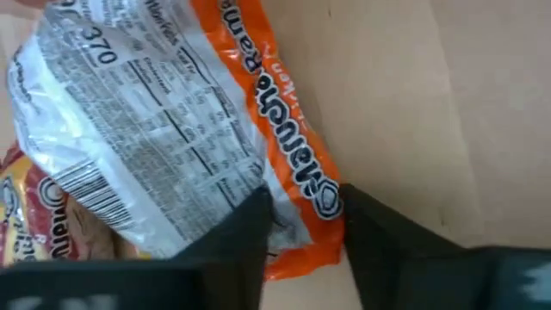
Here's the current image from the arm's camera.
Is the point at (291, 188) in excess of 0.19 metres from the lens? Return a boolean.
False

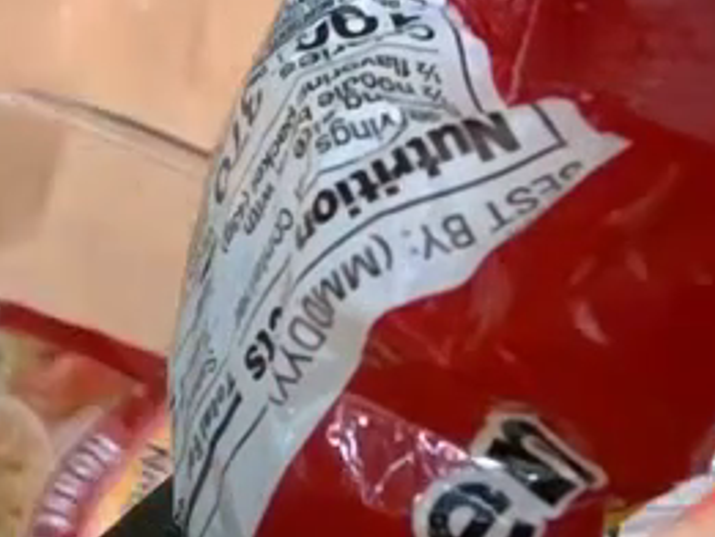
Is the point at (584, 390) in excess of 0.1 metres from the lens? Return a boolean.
False

